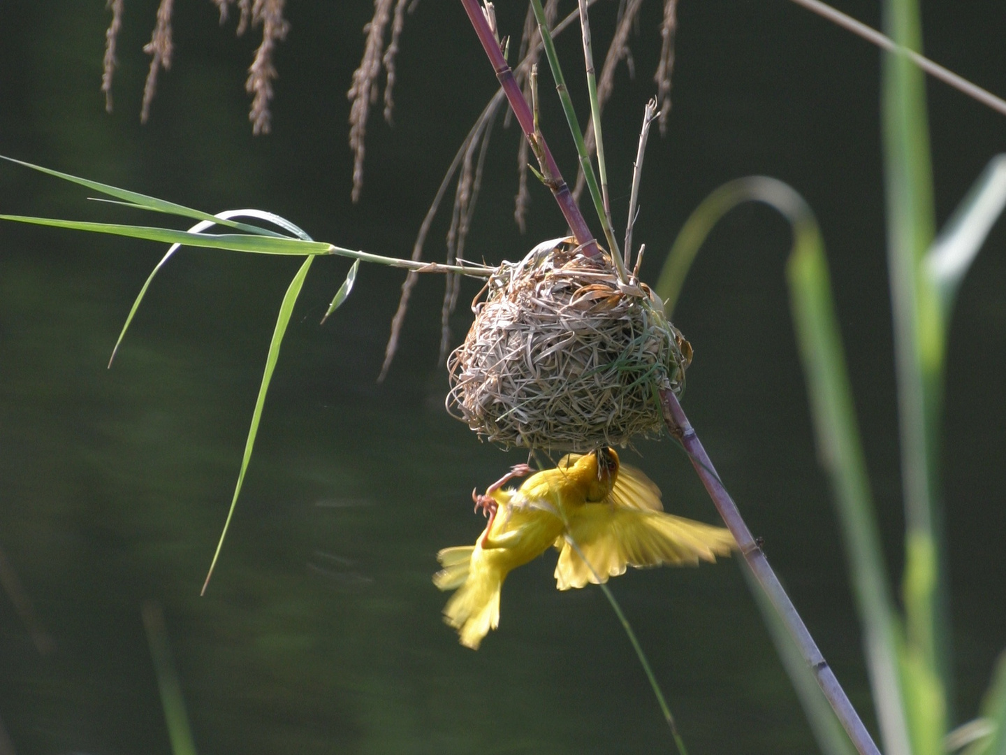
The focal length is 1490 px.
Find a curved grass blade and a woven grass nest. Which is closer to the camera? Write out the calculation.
Curved grass blade: at (260, 402), depth ≈ 70.2 cm
Woven grass nest: at (566, 356), depth ≈ 80.5 cm
Compare the depths: 70.2 < 80.5
Answer: curved grass blade
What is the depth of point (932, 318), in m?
0.486
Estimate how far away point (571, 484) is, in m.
0.918
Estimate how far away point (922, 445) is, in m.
0.475
